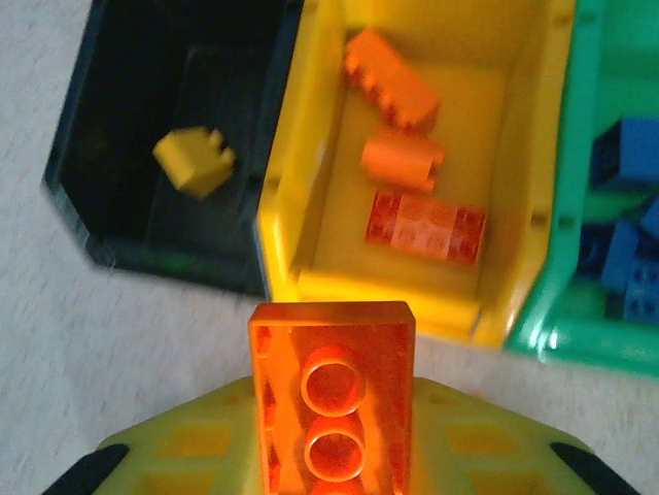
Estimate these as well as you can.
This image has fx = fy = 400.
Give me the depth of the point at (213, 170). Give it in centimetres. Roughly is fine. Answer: Maybe 25 centimetres.
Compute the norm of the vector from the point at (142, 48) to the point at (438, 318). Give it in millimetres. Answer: ~235 millimetres
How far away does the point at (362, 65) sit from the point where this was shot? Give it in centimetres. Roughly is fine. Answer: It's roughly 23 centimetres from the lens.
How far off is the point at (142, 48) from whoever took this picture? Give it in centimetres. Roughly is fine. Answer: That's 25 centimetres.
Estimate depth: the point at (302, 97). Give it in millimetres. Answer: Estimated at 186 millimetres.
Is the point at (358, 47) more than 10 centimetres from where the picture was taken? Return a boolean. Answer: true
